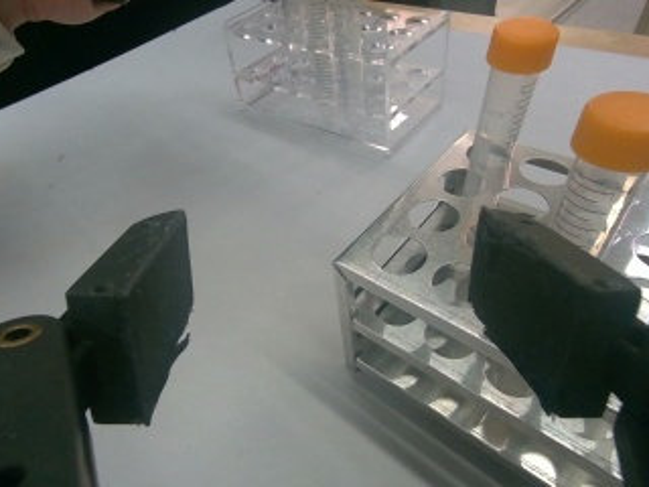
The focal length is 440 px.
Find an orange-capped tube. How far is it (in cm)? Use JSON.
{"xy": [629, 126], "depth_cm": 10.0}
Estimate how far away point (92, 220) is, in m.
0.311
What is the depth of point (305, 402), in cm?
19.9
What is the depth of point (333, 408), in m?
0.196
